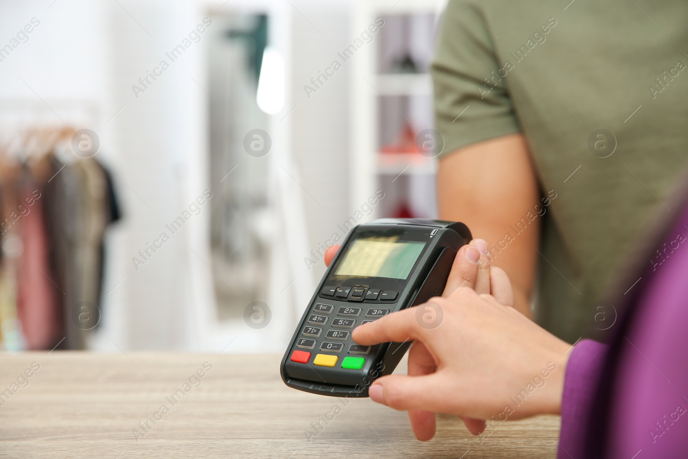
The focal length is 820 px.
### Estimate the distance between the camera and the payment terminal. No need to be exact. Write numbers in words.
twenty-four inches

### I'm wondering how far the payment terminal @ x=365, y=298 is from the spot at pixel x=661, y=96. No need to be exact. Write numbers in words.
eighteen inches

### In this photo, does the spot at pixel x=410, y=284 lie less than 10 inches from the point the shot was taken from? (yes/no)
no

### Please tell me the depth of the spot at pixel x=661, y=96 as seen from the camera. No need to be exact. Write numbers in words.
thirty-four inches

### Range to the spot at pixel x=641, y=352? No need to be exact. Write numbers in words.
sixteen inches

